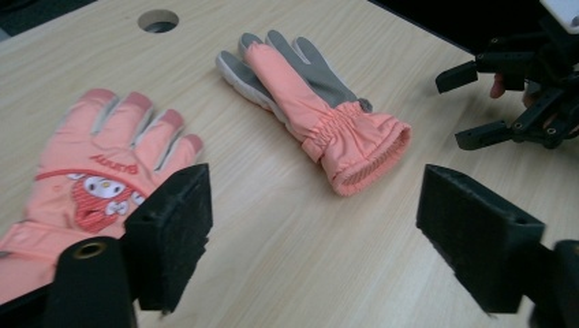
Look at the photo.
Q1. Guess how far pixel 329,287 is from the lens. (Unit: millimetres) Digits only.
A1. 235

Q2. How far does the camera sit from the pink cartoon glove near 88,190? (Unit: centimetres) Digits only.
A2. 21

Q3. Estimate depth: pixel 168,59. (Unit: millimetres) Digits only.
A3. 343

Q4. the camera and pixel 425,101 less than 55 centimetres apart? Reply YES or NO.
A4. YES

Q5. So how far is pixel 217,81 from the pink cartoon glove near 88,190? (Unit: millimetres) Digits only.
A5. 177

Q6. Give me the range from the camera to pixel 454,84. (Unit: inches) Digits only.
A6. 13

